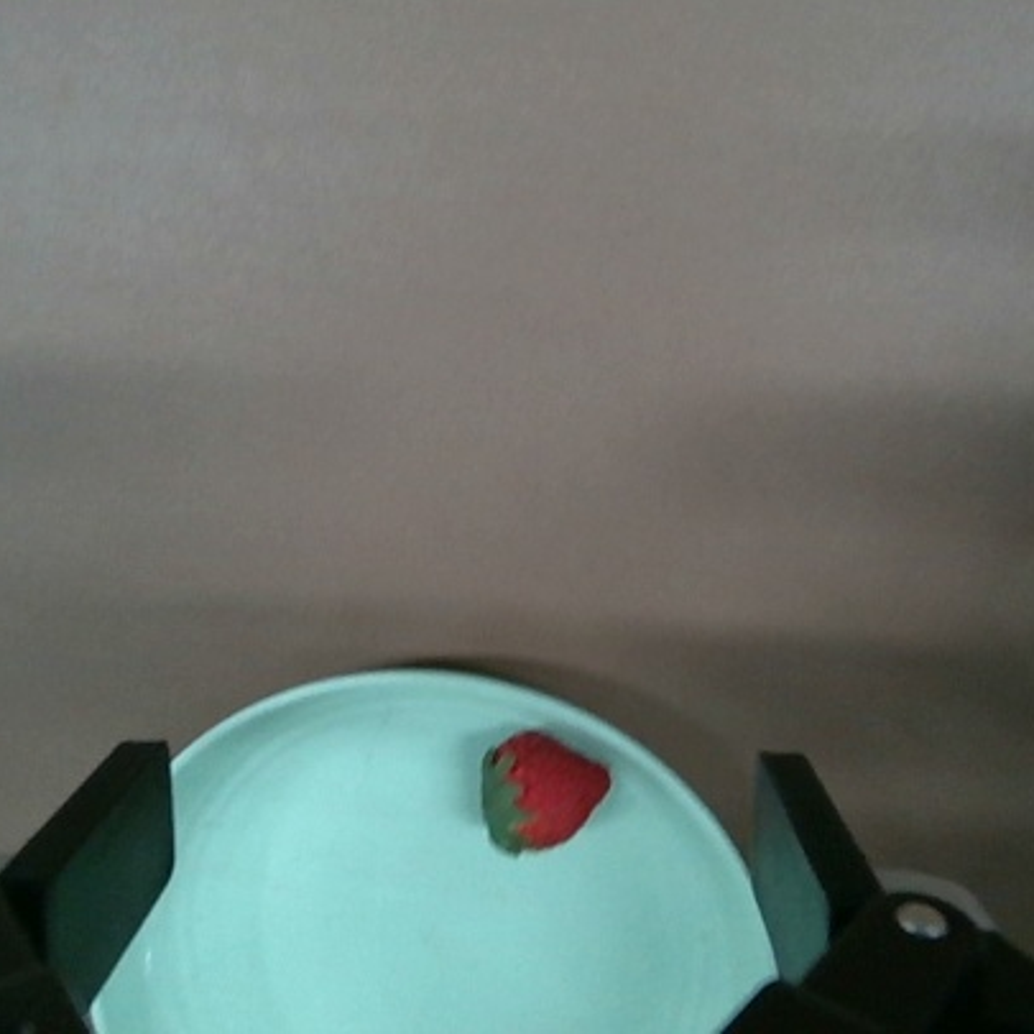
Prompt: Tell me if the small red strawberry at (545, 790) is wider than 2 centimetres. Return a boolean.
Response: True

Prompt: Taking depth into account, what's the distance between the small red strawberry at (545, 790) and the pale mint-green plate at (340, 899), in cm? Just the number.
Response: 8.7

